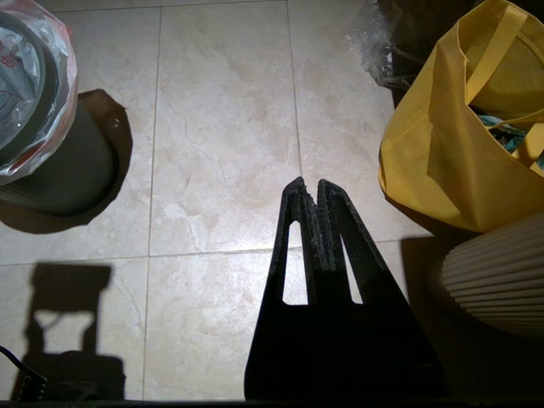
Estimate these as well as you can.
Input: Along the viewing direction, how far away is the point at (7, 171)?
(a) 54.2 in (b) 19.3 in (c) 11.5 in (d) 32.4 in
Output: (b) 19.3 in
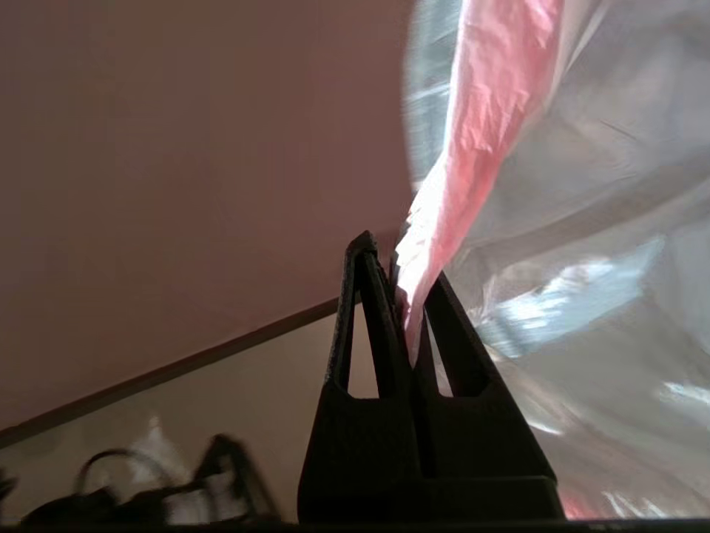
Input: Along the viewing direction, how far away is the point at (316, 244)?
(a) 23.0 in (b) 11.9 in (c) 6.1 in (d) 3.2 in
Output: (a) 23.0 in
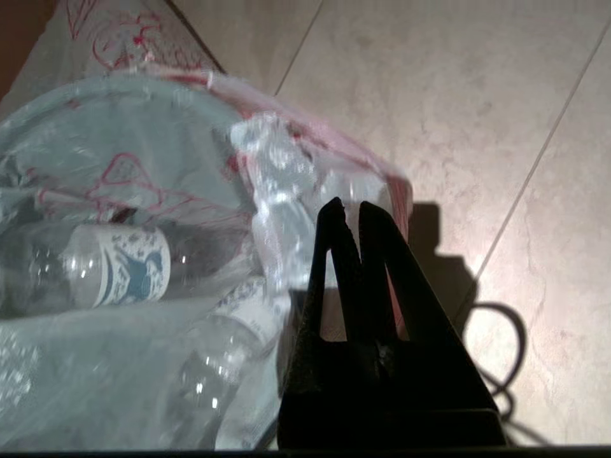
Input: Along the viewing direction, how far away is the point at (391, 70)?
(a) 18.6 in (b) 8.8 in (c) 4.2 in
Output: (a) 18.6 in
